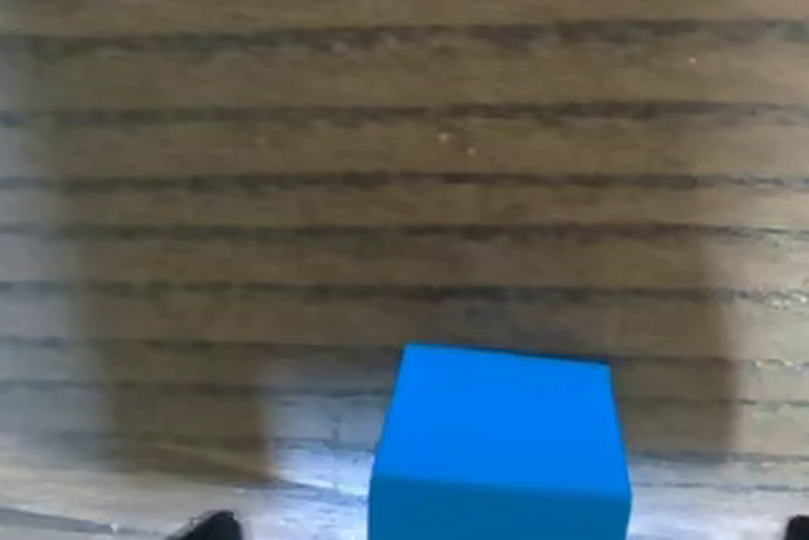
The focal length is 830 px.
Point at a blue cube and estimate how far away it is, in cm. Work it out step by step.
Pixel: (501, 488)
Opposite edges: (369, 500), (627, 521)
Apparent span = √((627 - 369)² + (521 - 500)²) = 259 px
True span ≈ 2.6 cm
Distance = focal length × true span / apparent span = 830 × 2.6 / 259 = 8.3 cm
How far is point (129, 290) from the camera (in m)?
0.104
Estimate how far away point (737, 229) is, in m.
0.103
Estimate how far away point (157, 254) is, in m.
0.101
